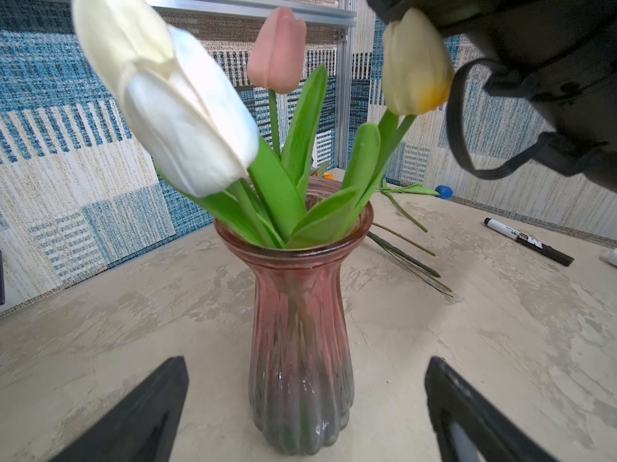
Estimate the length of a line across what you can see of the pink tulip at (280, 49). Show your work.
Actual span ≈ 3.0 cm
Opposite edges: (255, 41), (304, 57)
Apparent span = √((304 − 255)² + (57 − 41)²) = 52 px
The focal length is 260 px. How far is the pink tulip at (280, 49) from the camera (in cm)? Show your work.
Depth = focal length × actual span ÷ apparent span = 260 × 3.0 ÷ 52 = 15.0 cm
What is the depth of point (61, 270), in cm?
42.0
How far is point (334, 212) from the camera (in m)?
0.12
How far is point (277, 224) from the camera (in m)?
0.14
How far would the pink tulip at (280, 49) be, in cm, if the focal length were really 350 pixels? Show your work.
Depth = focal length × actual span ÷ apparent span = 350 × 3.0 ÷ 52 = 20.2 cm
